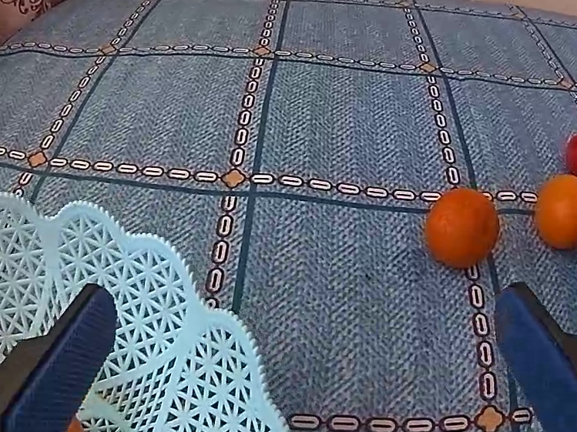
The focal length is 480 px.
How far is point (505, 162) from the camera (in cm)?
27.6
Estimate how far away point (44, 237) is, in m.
0.175
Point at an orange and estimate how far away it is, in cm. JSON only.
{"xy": [462, 223], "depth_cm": 20.9}
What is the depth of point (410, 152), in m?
0.282
